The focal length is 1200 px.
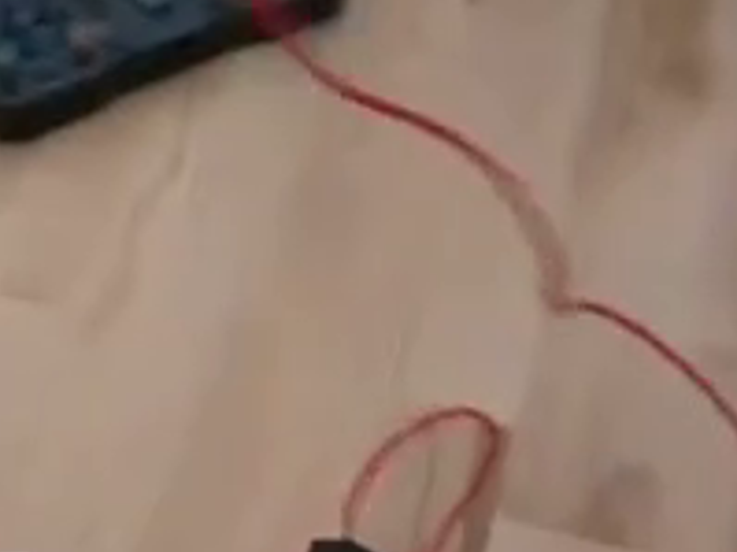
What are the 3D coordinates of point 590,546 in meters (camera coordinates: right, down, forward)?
(0.057, 0.073, 0.339)

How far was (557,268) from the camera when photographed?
0.410m

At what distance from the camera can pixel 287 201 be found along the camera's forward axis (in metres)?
0.417

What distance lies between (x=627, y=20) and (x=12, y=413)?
0.291 m

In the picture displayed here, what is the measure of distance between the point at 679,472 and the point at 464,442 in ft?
0.191

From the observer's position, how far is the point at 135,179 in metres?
0.415

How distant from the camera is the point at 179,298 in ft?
1.249

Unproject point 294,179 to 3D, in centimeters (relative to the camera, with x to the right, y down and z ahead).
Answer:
(-2.7, -3.3, 42.6)

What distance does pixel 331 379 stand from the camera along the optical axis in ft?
1.201

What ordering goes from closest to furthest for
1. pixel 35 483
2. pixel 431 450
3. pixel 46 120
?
1. pixel 35 483
2. pixel 431 450
3. pixel 46 120

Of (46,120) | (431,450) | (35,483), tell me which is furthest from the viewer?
(46,120)

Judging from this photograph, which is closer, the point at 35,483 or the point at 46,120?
the point at 35,483

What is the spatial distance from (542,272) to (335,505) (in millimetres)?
114

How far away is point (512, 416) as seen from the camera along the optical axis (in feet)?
1.203

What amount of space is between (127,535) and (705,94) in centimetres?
27.6

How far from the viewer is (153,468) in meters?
0.335

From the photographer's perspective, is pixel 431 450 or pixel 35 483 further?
pixel 431 450

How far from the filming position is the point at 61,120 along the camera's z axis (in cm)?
42.6

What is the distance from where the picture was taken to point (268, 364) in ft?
1.205

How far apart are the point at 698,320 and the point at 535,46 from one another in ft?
0.455

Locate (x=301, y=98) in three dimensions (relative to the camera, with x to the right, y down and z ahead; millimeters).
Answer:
(-26, -64, 455)
